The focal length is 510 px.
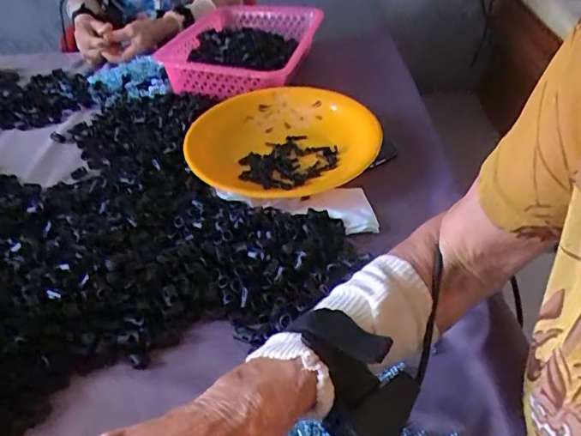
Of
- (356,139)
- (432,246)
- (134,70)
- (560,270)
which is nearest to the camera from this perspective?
(560,270)

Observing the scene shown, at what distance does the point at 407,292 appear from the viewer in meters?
0.34

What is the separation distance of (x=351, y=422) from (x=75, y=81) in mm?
768

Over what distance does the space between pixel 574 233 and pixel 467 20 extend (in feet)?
5.36

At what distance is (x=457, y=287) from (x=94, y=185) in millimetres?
433

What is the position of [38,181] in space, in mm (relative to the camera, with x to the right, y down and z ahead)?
(-328, -47, 663)

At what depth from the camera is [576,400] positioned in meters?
0.25

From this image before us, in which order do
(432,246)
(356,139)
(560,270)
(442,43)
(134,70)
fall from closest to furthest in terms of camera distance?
(560,270)
(432,246)
(356,139)
(134,70)
(442,43)

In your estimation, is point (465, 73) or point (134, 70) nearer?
point (134, 70)

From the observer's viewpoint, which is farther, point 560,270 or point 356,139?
point 356,139

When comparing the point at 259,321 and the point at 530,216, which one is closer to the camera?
the point at 530,216

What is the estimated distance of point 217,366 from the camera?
43.8cm

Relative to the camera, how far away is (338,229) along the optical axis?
21.57 inches

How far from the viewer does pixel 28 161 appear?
2.305 feet

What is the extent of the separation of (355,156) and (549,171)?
0.39m

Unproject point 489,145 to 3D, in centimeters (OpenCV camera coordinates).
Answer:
(69.4, -25.2, 177.7)

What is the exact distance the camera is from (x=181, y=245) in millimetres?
510

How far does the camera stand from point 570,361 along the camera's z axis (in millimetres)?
252

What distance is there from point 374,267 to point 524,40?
1696 mm

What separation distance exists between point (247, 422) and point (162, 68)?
0.69 m

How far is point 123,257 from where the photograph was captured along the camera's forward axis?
480mm

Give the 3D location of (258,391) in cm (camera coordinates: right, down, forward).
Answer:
(-1.7, 9.3, 27.4)

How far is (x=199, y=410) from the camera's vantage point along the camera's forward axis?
0.879 ft
